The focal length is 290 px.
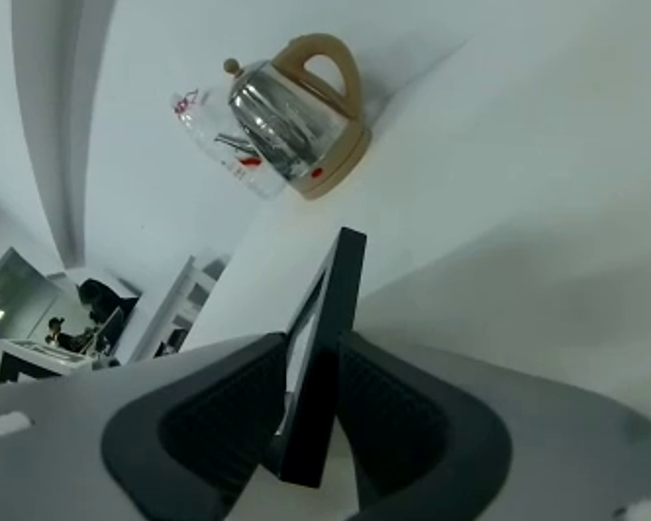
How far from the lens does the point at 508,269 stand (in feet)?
0.51

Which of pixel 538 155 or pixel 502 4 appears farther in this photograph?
pixel 502 4

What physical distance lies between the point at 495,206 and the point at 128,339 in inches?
54.53

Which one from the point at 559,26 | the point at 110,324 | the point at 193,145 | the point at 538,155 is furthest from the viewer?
the point at 110,324

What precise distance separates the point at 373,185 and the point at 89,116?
3.219 ft

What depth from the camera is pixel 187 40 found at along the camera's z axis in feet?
1.46

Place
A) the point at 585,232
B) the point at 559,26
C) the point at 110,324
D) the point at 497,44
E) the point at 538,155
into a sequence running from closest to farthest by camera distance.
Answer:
1. the point at 585,232
2. the point at 538,155
3. the point at 559,26
4. the point at 497,44
5. the point at 110,324

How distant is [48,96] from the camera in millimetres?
618

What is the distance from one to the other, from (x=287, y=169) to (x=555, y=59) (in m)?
0.35

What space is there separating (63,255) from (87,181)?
5.448 ft

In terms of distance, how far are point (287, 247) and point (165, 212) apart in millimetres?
858

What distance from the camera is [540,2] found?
23.4 cm

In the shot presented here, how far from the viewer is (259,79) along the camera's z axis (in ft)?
1.12

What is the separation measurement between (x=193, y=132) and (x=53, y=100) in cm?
68.2

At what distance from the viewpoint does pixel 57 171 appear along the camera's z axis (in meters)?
1.05

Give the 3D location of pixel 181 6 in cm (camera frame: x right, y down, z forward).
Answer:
(-27.6, -46.3, 38.7)

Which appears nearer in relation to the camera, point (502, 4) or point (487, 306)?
point (487, 306)

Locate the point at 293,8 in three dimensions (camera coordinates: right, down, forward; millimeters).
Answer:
(-51, -398, 361)

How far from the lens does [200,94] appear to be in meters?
0.53

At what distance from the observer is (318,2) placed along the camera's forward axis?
0.34m

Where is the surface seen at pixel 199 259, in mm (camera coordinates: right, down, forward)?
(-577, 10, 1302)

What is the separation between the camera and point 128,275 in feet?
6.91

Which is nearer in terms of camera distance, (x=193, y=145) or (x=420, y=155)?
(x=420, y=155)
